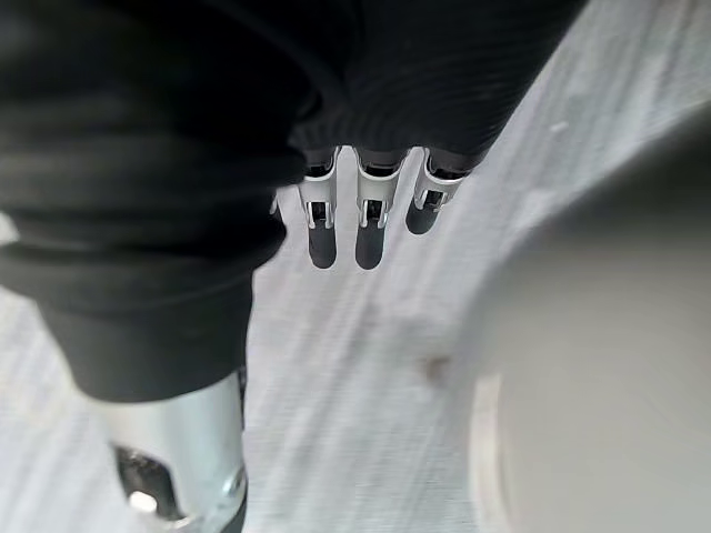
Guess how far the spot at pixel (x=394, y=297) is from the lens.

59.6cm or so.

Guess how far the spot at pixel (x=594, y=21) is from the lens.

57.5cm or so.

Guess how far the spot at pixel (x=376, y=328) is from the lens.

59.7cm or so.

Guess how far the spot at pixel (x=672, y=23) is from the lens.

52.8cm or so.

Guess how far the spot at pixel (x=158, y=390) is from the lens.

4.8cm or so.

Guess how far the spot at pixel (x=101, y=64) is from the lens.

3.3cm or so.

